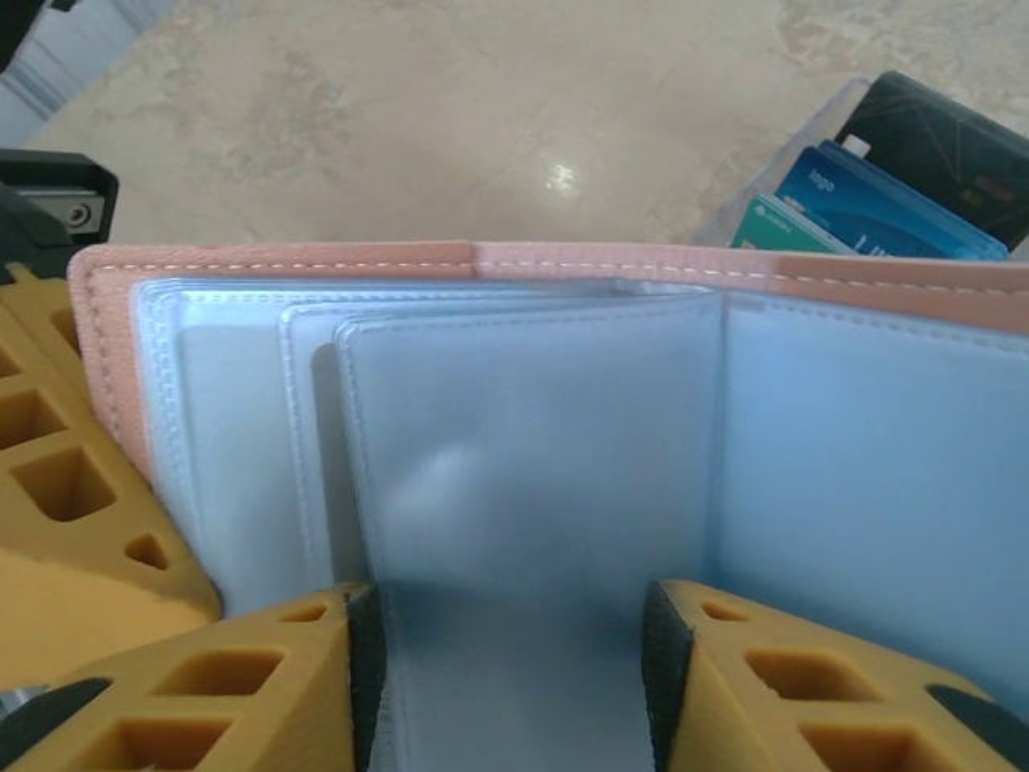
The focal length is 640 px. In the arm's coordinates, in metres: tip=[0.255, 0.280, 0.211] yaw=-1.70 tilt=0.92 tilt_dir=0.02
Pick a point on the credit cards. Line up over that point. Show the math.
Credit cards: at (877, 201)
Going straight down, the gripper lands at: (515, 610)
Error right in the image ~ 0.126 m
Error up in the image ~ 0.171 m
Image right, in the arm's axes = (cos(yaw), sin(yaw)) = (cos(-1.70), sin(-1.70)) = (-0.129, -0.992)
Image up, in the arm's axes = (-sin(yaw), cos(yaw)) = (0.992, -0.129)
Move = error right * image right + error up * image up = 0.126 * (-0.129, -0.992) + 0.171 * (0.992, -0.129) = (0.153, -0.147) m
Target = tip + move = (0.255, 0.280) + (0.153, -0.147) = (0.408, 0.133) m
Length of the move = sqrt(0.153**2 + (-0.147)**2) = 0.212 m
Lined up to begin with (within 0.02 m)? 0.212 >= 0.02, so no
